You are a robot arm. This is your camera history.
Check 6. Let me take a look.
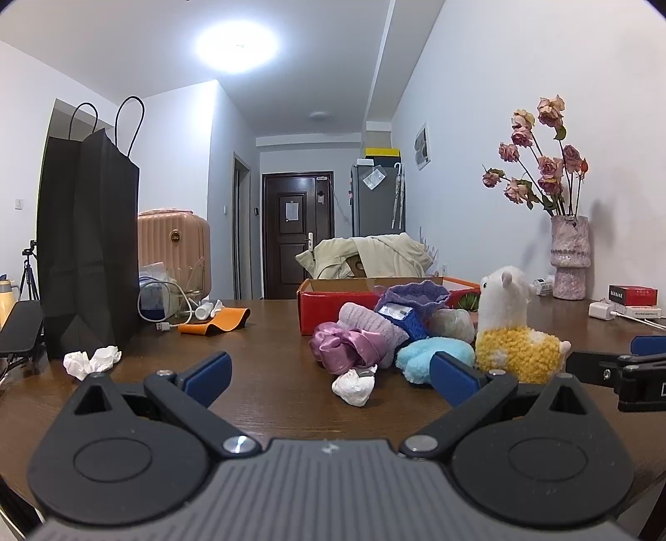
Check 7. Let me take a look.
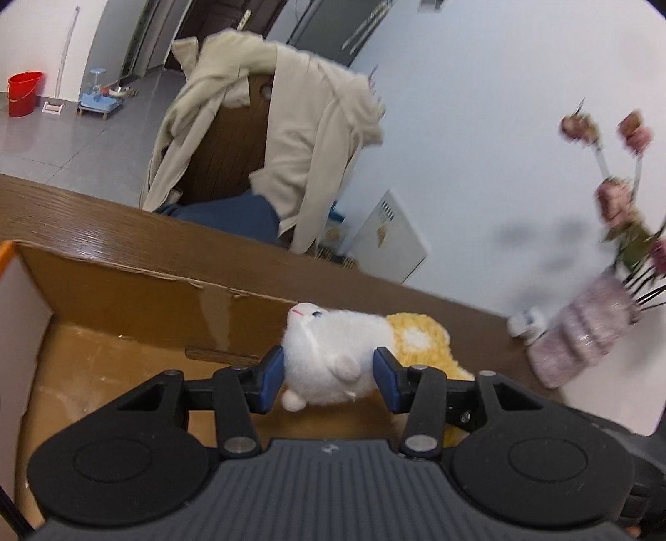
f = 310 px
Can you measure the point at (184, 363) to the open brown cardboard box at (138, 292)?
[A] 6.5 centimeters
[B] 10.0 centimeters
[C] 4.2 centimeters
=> A
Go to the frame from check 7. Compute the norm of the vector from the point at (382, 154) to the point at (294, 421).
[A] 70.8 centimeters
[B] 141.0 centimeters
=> B
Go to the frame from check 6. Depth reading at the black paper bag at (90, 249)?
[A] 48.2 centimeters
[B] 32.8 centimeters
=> B
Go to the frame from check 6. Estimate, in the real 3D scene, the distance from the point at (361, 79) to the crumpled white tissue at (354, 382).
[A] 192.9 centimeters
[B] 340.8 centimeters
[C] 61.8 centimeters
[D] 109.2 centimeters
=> B
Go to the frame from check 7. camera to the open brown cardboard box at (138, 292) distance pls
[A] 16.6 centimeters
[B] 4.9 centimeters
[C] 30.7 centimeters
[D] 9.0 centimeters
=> A
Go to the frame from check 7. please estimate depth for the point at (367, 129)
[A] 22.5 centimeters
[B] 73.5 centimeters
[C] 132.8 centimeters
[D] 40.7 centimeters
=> B
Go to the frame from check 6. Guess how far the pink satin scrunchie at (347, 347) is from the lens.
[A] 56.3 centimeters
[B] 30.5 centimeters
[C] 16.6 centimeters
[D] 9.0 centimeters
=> B
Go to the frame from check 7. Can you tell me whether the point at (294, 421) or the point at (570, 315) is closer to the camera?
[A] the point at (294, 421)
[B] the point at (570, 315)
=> A
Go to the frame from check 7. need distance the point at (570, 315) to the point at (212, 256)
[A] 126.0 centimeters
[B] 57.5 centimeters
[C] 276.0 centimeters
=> B
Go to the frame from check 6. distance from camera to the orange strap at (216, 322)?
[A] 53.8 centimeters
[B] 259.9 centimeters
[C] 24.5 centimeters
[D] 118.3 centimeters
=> A
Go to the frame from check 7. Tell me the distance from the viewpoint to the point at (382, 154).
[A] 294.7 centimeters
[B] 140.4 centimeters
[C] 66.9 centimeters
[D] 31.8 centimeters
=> B
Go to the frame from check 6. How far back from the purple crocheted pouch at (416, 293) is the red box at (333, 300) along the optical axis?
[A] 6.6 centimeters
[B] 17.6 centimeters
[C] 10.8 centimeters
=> C
